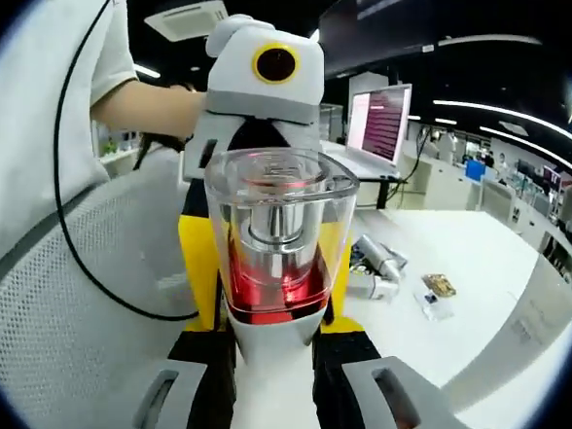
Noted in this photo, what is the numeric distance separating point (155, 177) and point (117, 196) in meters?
0.067

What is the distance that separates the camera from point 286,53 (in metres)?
0.091

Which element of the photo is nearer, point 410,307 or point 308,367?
point 308,367

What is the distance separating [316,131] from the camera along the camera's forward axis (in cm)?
14.4

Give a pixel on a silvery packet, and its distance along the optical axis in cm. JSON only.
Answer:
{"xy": [376, 260], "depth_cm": 33.3}

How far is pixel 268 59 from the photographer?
9.4 centimetres

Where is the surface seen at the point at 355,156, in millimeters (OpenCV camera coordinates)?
(238, -200, 657)

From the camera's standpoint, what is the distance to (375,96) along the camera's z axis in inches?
21.11

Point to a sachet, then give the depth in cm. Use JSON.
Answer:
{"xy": [440, 283], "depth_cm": 29.1}

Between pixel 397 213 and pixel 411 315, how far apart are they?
0.423 m

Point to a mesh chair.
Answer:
(65, 310)

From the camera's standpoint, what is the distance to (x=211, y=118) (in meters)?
0.119

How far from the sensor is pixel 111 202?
6.02 inches

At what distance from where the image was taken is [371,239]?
37.1 cm

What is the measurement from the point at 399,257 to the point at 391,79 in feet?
1.830

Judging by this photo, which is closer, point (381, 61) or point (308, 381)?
point (308, 381)

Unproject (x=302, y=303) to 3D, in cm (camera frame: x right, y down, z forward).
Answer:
(0.6, 3.1, 6.7)

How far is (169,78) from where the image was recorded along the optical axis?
363.3 cm

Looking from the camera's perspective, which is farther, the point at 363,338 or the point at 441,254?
the point at 441,254

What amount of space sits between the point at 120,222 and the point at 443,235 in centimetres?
69.5
